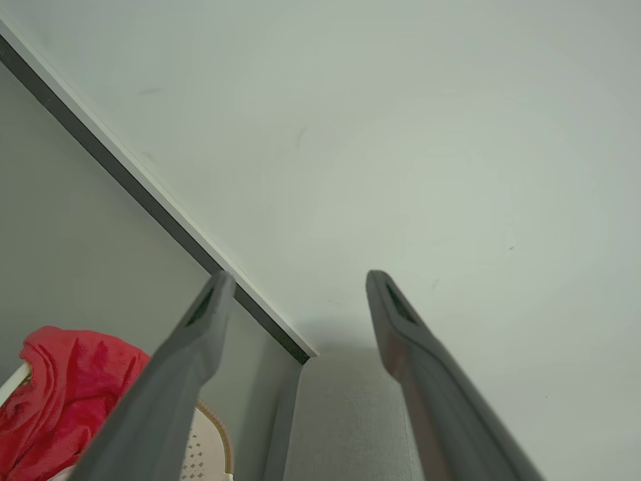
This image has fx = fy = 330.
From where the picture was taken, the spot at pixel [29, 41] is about 50.7 centimeters away.
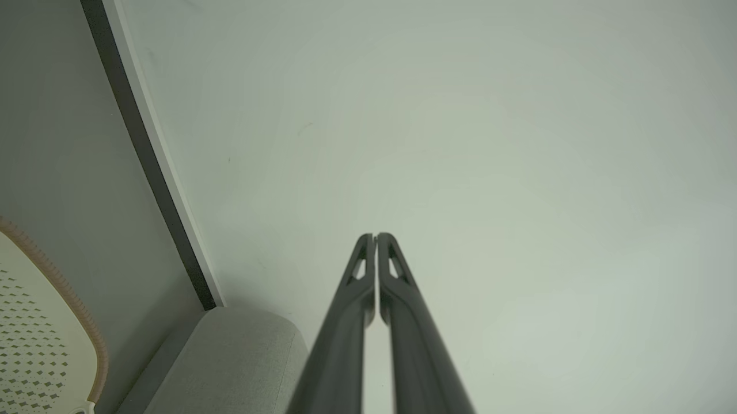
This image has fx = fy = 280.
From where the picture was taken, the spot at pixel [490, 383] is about 103.8 centimeters away.
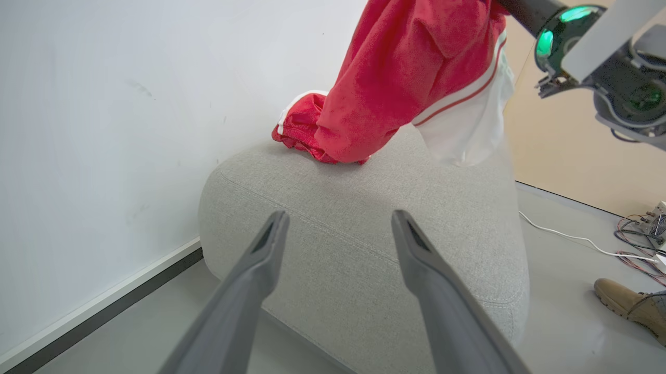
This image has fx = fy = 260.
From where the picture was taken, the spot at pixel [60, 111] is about 33.4 centimeters away.
